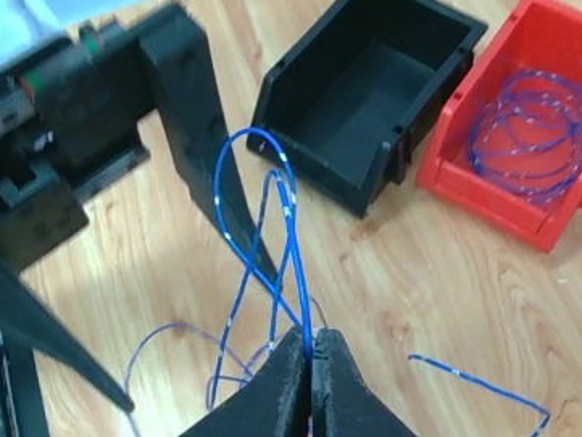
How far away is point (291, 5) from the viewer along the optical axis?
27.22 inches

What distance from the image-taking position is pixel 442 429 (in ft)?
1.613

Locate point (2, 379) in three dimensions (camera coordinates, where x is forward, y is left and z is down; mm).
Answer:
(559, 226, 128)

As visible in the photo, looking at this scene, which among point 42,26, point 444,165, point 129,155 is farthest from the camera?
point 444,165

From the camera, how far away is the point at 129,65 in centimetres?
25.0

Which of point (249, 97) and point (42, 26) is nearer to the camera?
point (42, 26)

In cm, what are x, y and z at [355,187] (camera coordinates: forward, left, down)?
(53.7, -5.1, -2.3)

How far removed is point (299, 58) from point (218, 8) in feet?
0.566

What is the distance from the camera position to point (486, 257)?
21.54 inches

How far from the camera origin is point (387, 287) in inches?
21.52

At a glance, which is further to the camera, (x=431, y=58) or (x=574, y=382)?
(x=431, y=58)

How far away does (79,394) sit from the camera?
0.541 m

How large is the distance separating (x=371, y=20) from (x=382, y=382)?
0.322 metres

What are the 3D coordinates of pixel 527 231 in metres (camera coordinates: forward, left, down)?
(0.519, -0.182, 0.010)

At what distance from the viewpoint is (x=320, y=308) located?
0.546m

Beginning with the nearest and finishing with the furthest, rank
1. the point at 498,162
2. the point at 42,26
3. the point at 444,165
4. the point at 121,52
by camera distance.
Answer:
the point at 42,26 < the point at 121,52 < the point at 444,165 < the point at 498,162

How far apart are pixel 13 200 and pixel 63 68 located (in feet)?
0.203

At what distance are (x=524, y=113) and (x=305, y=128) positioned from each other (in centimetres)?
19.3

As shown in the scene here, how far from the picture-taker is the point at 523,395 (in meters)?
0.494

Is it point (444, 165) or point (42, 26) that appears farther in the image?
point (444, 165)

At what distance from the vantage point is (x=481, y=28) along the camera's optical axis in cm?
55.0

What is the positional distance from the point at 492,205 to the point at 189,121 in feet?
1.081

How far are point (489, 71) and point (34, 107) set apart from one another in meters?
0.401
